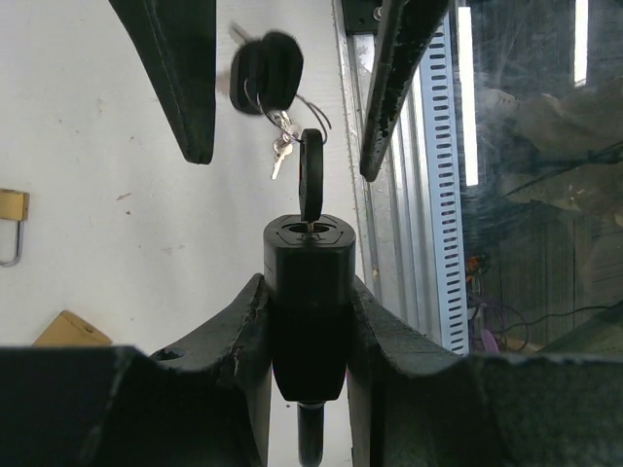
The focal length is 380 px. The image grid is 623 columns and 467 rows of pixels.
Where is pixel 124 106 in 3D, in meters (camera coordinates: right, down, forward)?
(-0.178, -0.124, 0.359)

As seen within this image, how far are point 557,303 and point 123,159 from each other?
559 millimetres

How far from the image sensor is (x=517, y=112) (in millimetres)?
444

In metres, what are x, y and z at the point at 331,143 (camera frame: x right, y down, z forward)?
(0.021, -0.100, 0.405)

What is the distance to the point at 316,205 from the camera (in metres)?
0.12

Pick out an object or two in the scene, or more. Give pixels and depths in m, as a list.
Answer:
- key [311, 179]: 0.115 m
- black padlock [307, 293]: 0.103 m

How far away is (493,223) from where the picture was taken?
18.25 inches

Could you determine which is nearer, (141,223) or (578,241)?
(141,223)

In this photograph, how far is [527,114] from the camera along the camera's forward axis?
448 mm

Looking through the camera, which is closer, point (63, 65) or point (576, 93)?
point (63, 65)

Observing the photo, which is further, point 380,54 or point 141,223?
point 141,223

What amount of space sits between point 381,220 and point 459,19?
234mm

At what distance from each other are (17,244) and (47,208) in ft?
0.14

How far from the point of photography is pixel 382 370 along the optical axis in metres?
0.06

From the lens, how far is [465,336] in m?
0.48

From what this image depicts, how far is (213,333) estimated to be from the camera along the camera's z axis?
87mm

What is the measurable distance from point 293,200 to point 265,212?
0.03 meters

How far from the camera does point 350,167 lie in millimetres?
415
